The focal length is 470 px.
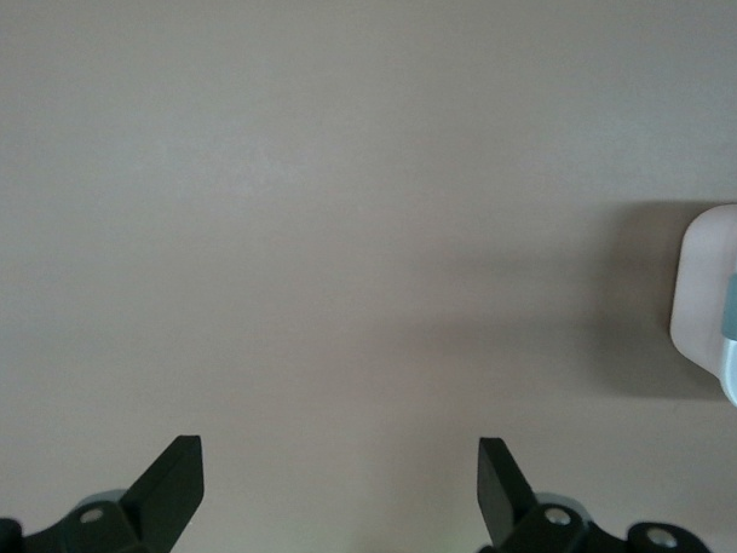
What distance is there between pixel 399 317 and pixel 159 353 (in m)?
0.33

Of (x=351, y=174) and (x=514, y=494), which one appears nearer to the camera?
(x=514, y=494)

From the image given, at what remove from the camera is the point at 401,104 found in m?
0.57

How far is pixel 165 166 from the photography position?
588 mm

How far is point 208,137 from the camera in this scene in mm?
581

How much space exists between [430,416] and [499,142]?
36.7cm

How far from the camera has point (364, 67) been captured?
564 millimetres

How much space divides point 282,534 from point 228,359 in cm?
27.1

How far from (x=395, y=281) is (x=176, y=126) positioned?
33.3 centimetres

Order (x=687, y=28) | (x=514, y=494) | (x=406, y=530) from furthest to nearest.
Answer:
(x=406, y=530) → (x=687, y=28) → (x=514, y=494)

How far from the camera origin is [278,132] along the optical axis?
22.77 inches

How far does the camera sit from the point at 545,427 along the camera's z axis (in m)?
0.63

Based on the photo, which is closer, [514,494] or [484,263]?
[514,494]

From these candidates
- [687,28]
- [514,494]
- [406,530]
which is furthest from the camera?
[406,530]

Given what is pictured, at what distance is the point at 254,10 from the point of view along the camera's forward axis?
1.827ft

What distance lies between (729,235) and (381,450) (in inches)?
18.97

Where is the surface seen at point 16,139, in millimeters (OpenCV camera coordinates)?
(-442, -171, 587)

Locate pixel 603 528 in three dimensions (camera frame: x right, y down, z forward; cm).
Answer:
(33.4, 35.8, 65.3)

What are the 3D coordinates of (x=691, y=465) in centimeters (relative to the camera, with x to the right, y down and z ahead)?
(44.5, 26.0, 63.4)

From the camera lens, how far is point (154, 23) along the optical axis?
56.2 centimetres

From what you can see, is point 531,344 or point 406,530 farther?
point 406,530

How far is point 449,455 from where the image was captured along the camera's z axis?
64.1 cm

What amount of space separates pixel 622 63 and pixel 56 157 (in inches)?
27.69
